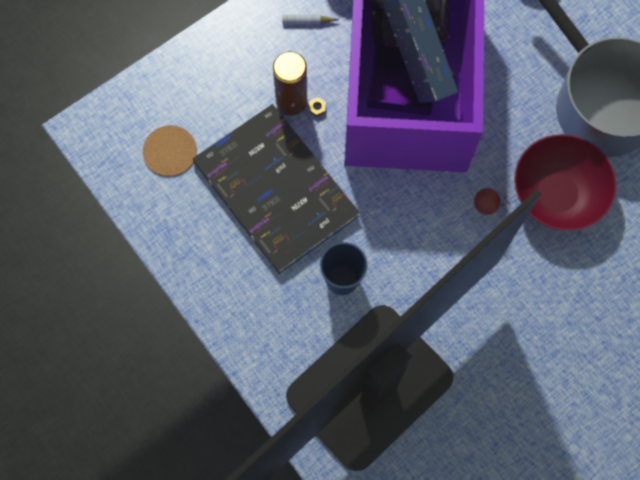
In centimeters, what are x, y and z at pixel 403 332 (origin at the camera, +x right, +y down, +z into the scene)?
(10.4, 11.6, 131.5)

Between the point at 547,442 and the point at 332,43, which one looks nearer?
the point at 547,442

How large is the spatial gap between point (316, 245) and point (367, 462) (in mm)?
347

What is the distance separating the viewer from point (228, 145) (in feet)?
5.578

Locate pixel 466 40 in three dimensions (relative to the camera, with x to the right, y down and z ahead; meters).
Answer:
(0.237, -0.322, 1.701)

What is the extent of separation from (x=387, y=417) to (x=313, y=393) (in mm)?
117

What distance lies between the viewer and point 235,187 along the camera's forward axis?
5.510ft

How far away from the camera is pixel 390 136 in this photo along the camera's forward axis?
1.583m

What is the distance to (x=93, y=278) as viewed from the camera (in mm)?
2434

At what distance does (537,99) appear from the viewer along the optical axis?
5.736 ft

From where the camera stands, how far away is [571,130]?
5.574ft

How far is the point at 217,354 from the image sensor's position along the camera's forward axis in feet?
5.331

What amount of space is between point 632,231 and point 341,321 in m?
0.488

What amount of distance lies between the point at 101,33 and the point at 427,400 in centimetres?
145.0

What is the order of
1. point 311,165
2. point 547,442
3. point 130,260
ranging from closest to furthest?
point 547,442
point 311,165
point 130,260

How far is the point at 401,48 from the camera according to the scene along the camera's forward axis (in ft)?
5.304

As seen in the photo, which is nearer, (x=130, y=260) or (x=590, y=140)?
(x=590, y=140)

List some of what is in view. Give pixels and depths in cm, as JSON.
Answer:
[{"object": "ball", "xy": [487, 201], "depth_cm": 165.3}, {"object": "cup", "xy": [343, 267], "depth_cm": 166.1}]
